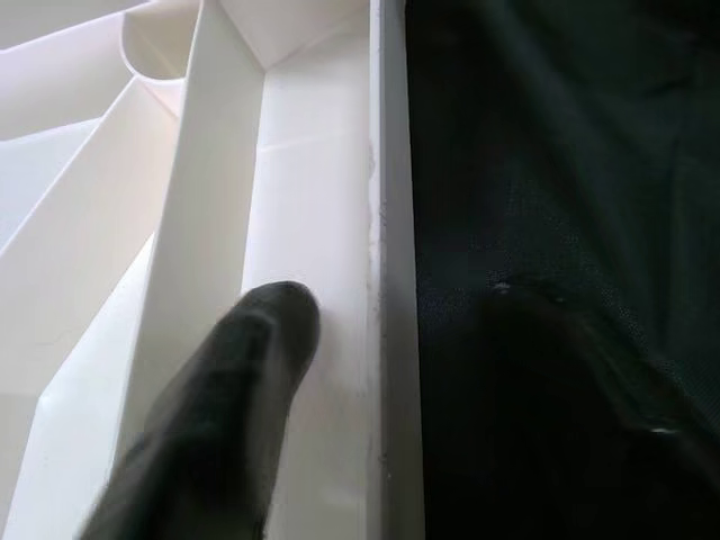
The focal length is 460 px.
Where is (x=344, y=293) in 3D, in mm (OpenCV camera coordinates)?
(-5, 6, 118)

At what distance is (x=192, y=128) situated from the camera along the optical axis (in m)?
0.126

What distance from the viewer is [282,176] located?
151 mm

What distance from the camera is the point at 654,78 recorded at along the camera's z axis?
0.121 m

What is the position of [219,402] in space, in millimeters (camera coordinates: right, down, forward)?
(-19, 18, 60)

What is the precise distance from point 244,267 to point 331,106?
0.200 feet

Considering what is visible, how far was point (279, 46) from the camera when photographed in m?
0.167

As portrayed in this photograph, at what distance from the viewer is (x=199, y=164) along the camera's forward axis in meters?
0.127

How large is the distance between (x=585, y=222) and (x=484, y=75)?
57 millimetres

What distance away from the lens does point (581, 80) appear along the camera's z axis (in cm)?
12.1

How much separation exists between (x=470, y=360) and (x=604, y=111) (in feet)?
0.253

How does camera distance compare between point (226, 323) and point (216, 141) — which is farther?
point (216, 141)

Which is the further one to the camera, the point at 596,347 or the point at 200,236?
the point at 200,236

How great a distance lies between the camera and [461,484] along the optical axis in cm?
9.1

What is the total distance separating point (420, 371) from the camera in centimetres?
10.6

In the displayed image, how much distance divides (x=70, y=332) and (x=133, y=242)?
3.3cm

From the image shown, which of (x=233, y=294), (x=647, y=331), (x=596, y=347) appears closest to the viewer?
(x=596, y=347)

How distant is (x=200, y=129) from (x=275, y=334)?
0.079m

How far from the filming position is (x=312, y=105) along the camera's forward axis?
158mm

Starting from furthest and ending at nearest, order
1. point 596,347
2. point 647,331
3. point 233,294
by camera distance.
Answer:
point 233,294, point 647,331, point 596,347

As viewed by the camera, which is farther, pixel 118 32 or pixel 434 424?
pixel 118 32

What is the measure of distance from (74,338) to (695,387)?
0.518 ft

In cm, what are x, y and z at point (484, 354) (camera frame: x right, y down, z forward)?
(2.7, 1.9, 10.2)
